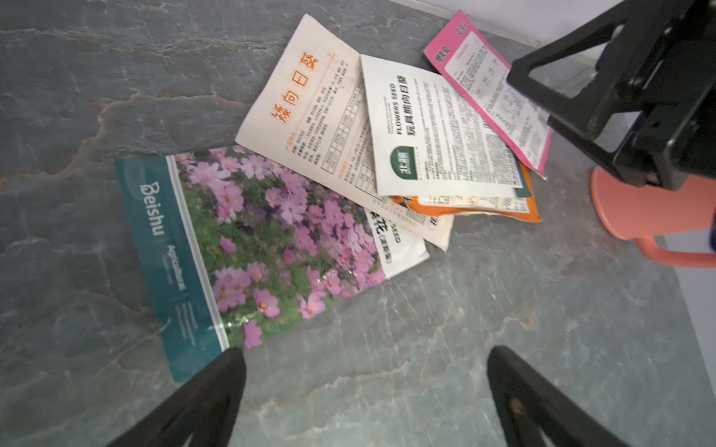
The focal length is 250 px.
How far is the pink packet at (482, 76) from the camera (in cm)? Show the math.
Real size: about 17.0 cm
Opposite edges: (441, 31), (548, 150)
Size in pixels = sqrt((548 - 441)^2 + (150 - 31)^2) = 160 px
Distance = focal length * real size / size in pixels = 250 * 17.0 / 160 = 26.6 cm
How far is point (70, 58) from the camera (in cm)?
14.3
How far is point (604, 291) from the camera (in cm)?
28.0
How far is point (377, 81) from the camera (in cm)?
20.9
